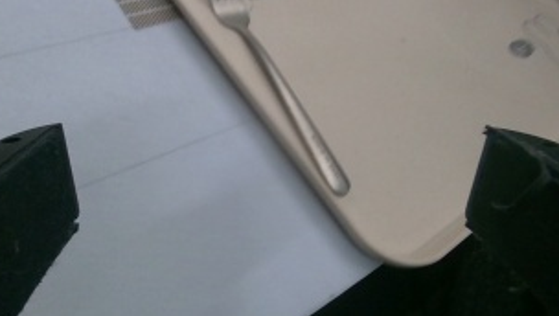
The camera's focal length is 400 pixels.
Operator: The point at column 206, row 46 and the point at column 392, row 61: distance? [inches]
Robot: 5.4
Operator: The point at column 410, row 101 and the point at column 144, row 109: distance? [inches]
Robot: 7.0
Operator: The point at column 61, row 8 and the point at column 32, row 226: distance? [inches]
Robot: 8.6
